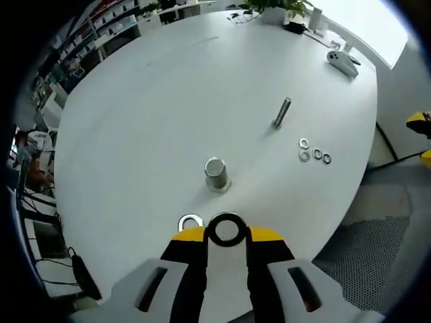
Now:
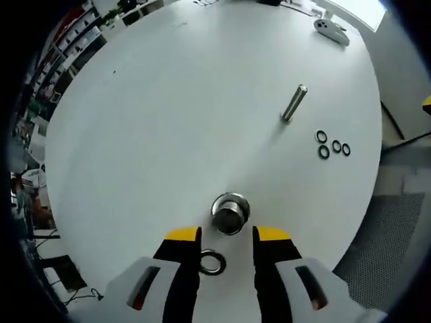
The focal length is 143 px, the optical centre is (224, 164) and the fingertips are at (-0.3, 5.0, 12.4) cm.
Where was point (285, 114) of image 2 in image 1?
[276, 121]
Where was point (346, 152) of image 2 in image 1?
[327, 161]
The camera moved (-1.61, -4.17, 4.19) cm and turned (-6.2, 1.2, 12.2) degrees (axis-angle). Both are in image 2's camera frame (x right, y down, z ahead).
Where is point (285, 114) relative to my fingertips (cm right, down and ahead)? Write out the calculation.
Same point in image 1: (276, 121)
Lens distortion: too large to triangulate
Depth ≈ 15.1 cm
Right of the camera ≈ 7.3 cm
Down from the camera ≈ -5.9 cm
From the fingertips = (right, down, depth) − fingertips = (7.3, -5.9, 15.1) − (-0.3, 5.0, 12.4) = (7.6, -10.9, 2.7) cm
Between the fingers? no
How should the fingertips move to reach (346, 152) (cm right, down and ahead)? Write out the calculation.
Same point in image 1: (327, 161)
Lens distortion: too large to triangulate
Depth ≈ 14.8 cm
Right of the camera ≈ 17.4 cm
Down from the camera ≈ -1.7 cm
From the fingertips = (right, down, depth) − fingertips = (17.4, -1.7, 14.8) − (-0.3, 5.0, 12.4) = (17.7, -6.7, 2.4) cm
Between the fingers? no
